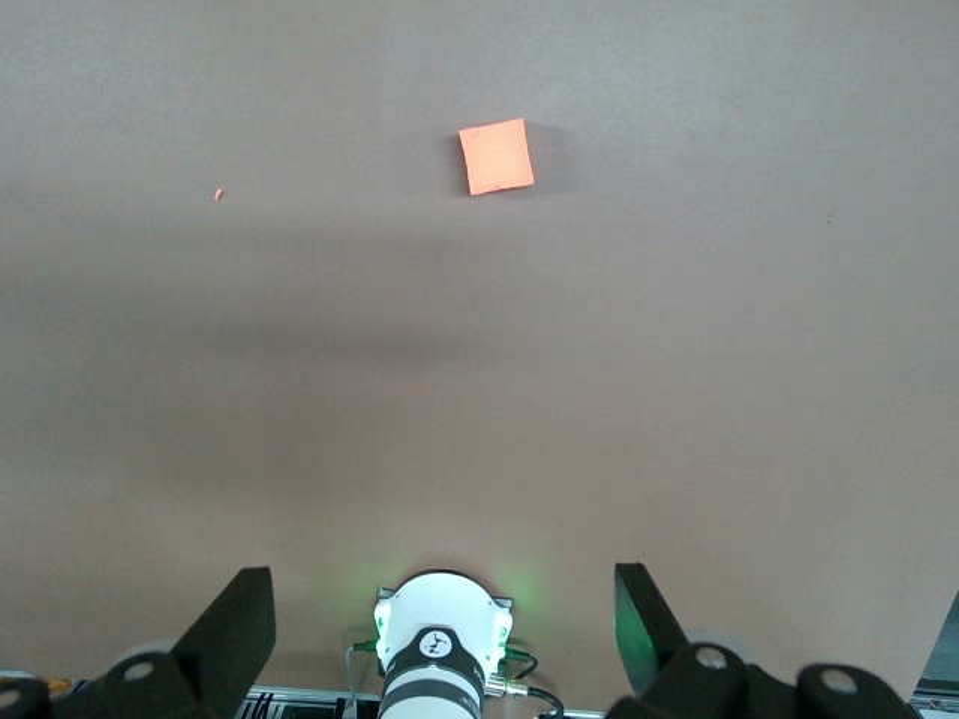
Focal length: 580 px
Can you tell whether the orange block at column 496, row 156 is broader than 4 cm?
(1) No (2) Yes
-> 2
